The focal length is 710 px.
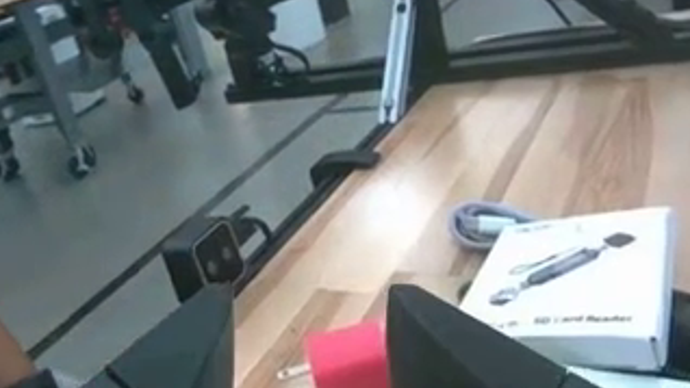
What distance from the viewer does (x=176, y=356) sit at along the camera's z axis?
0.254 ft

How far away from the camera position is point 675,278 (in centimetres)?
40.3

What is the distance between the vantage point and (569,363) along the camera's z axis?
0.303 meters

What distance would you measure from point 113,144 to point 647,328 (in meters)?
3.724

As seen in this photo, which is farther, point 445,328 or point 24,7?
point 24,7

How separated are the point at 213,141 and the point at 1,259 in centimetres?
115.4

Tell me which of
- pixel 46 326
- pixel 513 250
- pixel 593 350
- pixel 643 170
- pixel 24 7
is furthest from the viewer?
pixel 24 7

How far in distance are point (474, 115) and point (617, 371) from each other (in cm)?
42.5

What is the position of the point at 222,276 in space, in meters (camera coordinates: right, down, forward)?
(-0.082, 0.055, 0.464)

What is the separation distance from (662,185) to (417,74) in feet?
1.155

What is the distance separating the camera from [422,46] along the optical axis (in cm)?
79.8

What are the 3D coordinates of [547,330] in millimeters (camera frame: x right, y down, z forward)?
(83, 57, 308)

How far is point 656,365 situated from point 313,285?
0.760 feet

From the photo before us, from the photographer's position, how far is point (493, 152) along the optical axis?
60.6 cm

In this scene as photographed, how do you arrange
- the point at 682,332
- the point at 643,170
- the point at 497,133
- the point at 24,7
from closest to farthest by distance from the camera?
the point at 682,332, the point at 643,170, the point at 497,133, the point at 24,7

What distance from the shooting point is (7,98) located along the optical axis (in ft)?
10.835

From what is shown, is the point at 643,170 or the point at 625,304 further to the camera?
the point at 643,170

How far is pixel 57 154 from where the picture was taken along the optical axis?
380.1cm

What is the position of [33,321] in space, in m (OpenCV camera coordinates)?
(-0.988, 0.408, 2.130)

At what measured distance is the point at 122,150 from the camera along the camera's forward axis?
142.45 inches

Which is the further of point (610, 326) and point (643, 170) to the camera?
point (643, 170)

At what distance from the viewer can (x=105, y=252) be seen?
8.199ft

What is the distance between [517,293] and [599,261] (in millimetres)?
41
